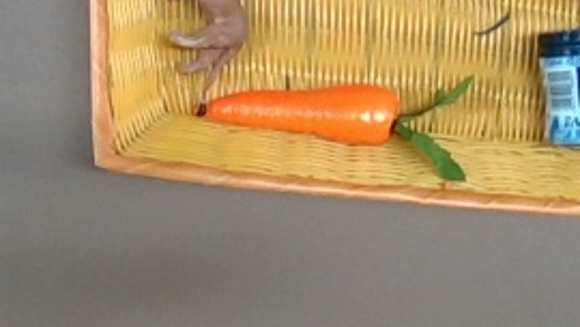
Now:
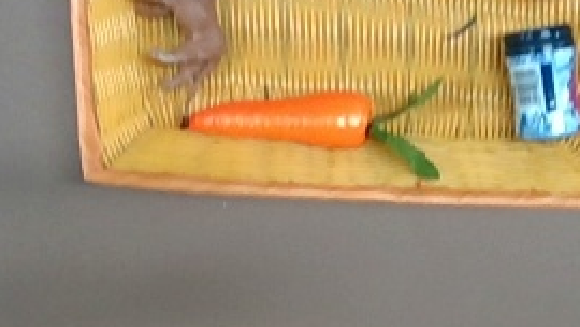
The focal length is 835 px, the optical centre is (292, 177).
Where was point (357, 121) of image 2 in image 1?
[382, 117]
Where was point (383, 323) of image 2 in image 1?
[396, 326]
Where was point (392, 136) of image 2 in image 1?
[416, 134]
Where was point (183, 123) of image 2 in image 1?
[200, 111]
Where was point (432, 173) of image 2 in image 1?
[458, 174]
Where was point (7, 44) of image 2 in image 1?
[19, 19]
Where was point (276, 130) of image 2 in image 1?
[296, 122]
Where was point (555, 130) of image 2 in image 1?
out of view
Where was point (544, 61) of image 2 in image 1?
out of view
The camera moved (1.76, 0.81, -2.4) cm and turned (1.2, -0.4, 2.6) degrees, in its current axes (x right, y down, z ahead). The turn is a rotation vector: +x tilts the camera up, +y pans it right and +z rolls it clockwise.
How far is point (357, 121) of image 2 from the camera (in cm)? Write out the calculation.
Same point in image 1: (382, 117)
Lens distortion: small
With the camera's turn undone = (382, 117) rotated by (-1.2, 0.4, -2.6) degrees = (385, 130)
Disparity in x = 385 - 357 = 28 px
Pixels from centre = 385 - 292 = 93 px
Depth = (focal length · move right - pixels from centre · move ahead) / disparity = (835 · 1.76 - 93 · (-2.4)) / 28 = (1469.6 - (-223.2)) / 28 = 1692.8 / 28 = 60.5 cm
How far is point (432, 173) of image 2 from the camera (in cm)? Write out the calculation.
Same point in image 1: (458, 174)
Lens distortion: small
With the camera's turn undone = (458, 174) rotated by (-1.2, 0.4, -2.6) degrees = (464, 184)
Disparity in x = 464 - 432 = 32 px
Pixels from centre = 464 - 292 = 172 px
Depth = (focal length · move right - pixels from centre · move ahead) / disparity = (835 · 1.76 - 172 · (-2.4)) / 32 = (1469.6 - (-412.8)) / 32 = 1882.4 / 32 = 58.8 cm
